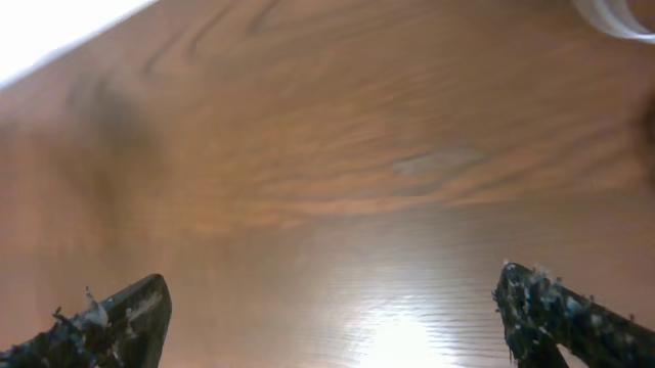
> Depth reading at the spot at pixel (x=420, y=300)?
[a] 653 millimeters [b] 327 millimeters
b
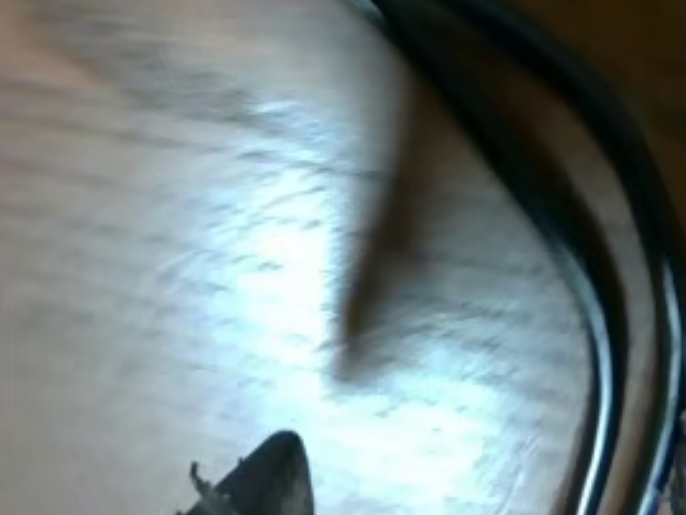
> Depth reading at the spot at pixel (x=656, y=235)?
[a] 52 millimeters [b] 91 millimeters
b
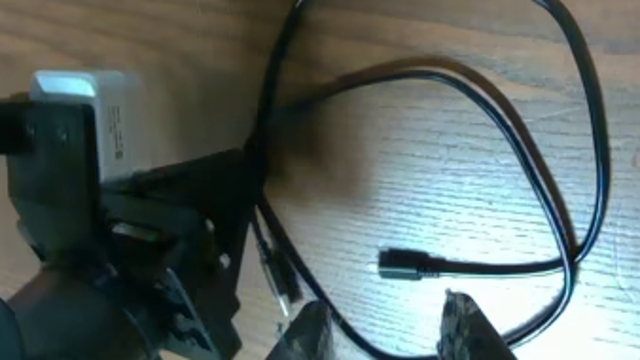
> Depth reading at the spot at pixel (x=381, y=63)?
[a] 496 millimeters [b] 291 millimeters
b
